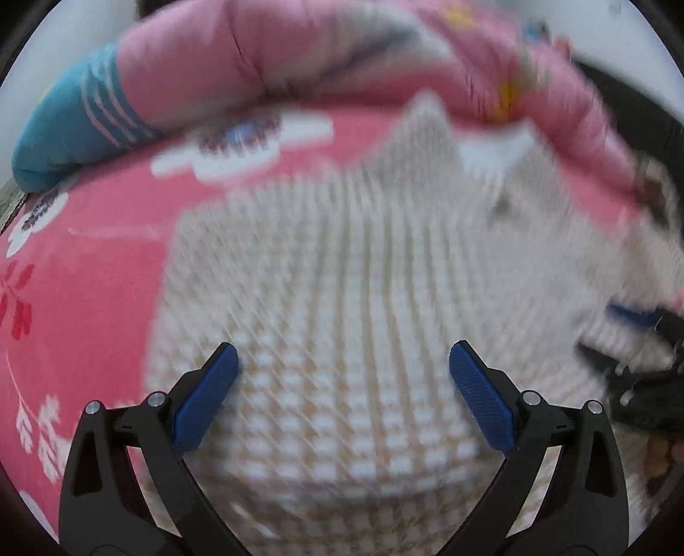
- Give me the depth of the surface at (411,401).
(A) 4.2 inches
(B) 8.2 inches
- A
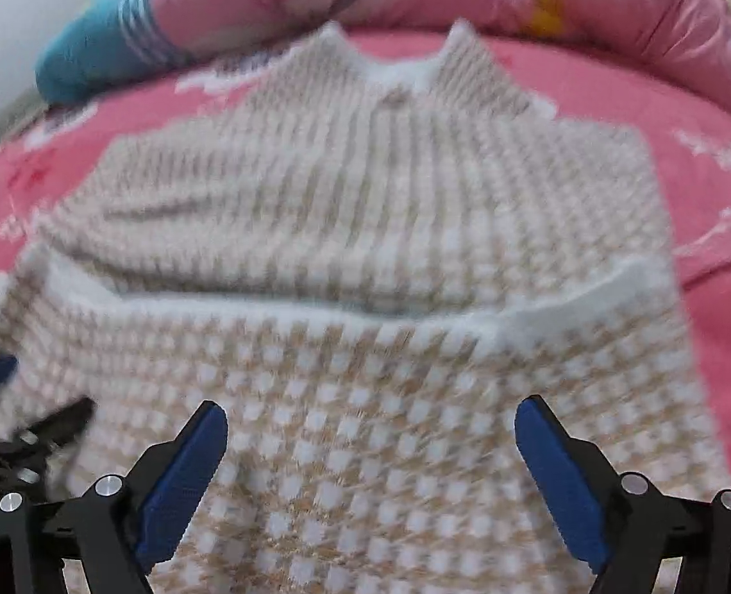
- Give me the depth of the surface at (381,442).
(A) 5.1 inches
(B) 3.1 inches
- A
